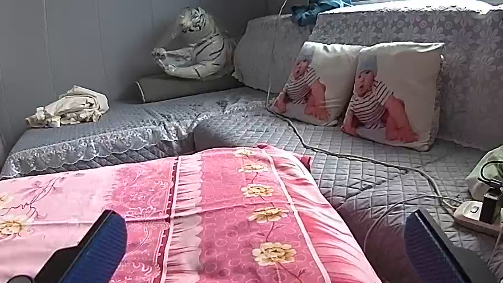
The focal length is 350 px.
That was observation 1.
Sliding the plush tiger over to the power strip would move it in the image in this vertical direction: down.
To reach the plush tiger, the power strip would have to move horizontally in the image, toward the left.
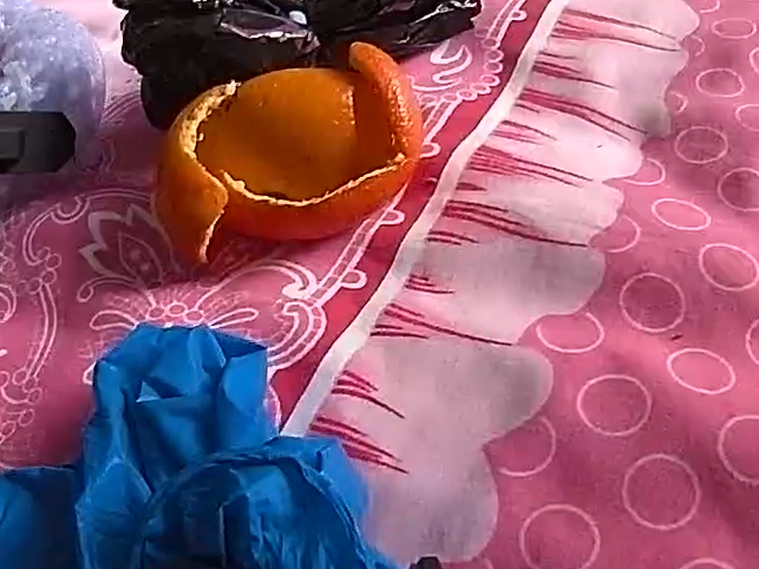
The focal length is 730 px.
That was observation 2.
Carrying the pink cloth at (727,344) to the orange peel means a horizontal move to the left in the frame.
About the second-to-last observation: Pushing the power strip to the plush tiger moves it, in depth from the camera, farther
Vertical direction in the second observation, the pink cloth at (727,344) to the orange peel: up.
